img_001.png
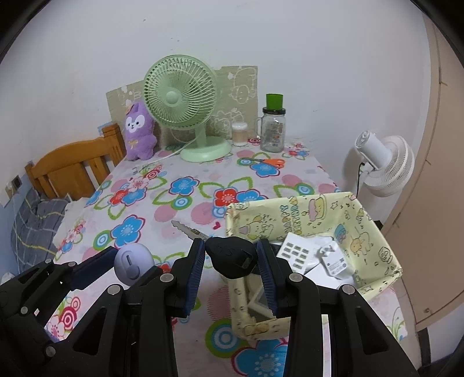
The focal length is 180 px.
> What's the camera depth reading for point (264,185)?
Its depth is about 421 mm.
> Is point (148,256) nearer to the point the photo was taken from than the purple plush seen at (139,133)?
Yep.
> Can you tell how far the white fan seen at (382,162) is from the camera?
504 mm, roughly.
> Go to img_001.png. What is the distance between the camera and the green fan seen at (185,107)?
Somewhere near 390 mm.
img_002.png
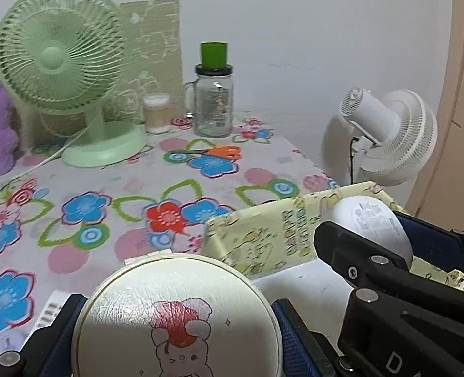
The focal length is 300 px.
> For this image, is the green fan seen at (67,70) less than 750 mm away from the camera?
Yep.
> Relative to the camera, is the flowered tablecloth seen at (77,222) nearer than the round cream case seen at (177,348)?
Nope.
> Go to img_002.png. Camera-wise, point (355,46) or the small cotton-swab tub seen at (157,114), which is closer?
Should be the small cotton-swab tub seen at (157,114).
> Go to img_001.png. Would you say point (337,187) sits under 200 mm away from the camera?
Nope.
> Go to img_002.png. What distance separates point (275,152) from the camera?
It's roughly 559 mm from the lens.
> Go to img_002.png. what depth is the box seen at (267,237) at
That's 265 mm.
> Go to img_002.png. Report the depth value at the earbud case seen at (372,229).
It's 135 mm away.
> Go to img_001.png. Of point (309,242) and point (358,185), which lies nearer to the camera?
Point (309,242) is nearer the lens.
